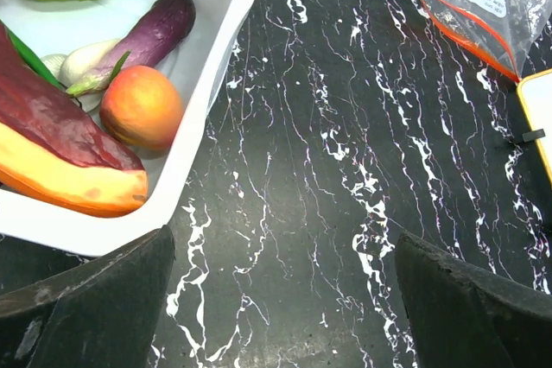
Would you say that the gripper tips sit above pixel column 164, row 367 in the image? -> yes
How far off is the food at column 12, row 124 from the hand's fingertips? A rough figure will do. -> 24 centimetres
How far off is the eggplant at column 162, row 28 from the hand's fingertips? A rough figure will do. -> 31 centimetres
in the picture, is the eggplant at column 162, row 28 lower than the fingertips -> no
